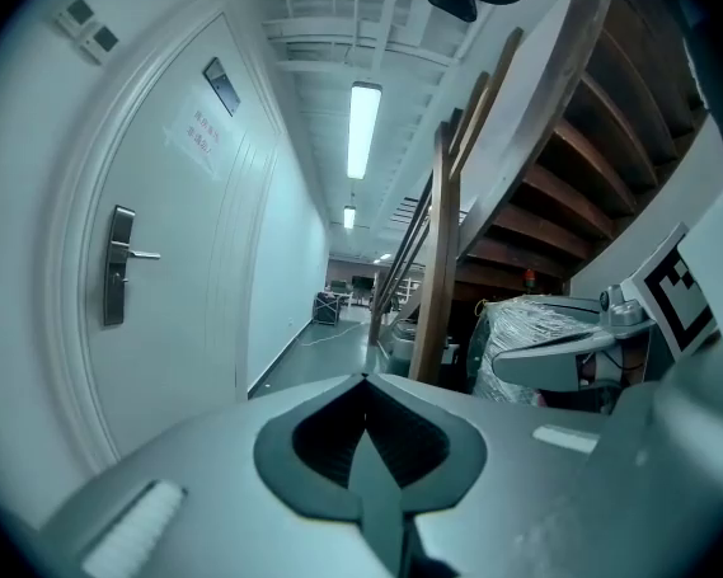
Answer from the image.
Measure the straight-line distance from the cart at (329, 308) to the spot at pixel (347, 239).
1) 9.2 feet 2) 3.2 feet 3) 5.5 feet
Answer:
3
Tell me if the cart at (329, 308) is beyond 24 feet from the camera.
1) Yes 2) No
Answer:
2
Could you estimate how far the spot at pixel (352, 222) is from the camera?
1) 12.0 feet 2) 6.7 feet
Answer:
1
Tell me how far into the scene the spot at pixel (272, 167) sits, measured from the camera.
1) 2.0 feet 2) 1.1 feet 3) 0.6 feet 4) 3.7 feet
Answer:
4
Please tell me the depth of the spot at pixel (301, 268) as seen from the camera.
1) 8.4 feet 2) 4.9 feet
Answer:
1
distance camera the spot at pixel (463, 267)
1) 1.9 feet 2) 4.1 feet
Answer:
2
